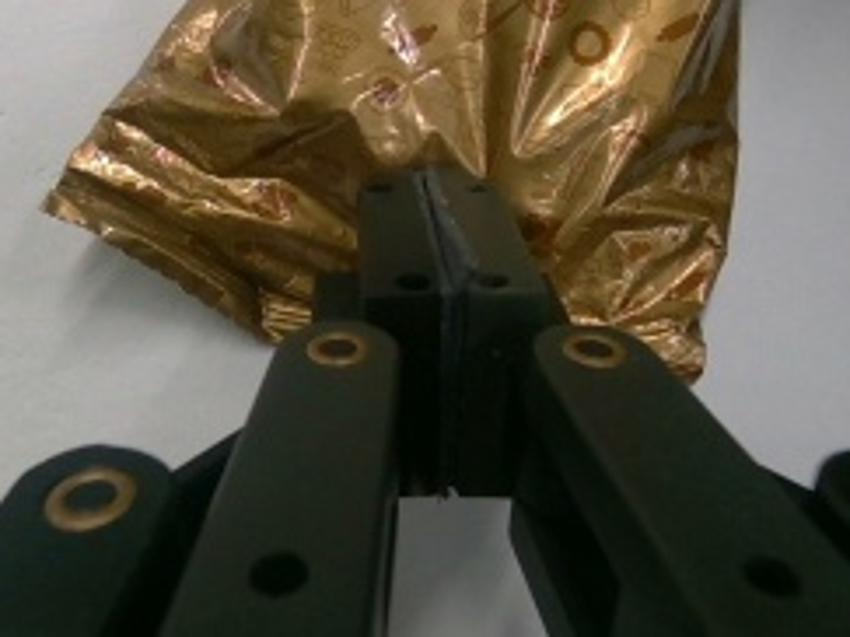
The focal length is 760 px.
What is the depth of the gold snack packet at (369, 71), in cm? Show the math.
Real span ≈ 7.9 cm
Opposite edges: (155, 52), (733, 105)
Apparent span = sqrt((733 - 155)^2 + (105 - 52)^2) = 580 px
Distance from the camera = focal length * real span / apparent span = 760 * 7.9 / 580 = 10.4 cm
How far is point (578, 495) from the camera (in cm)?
6.3
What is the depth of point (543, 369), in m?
0.069
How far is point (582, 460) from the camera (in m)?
0.062
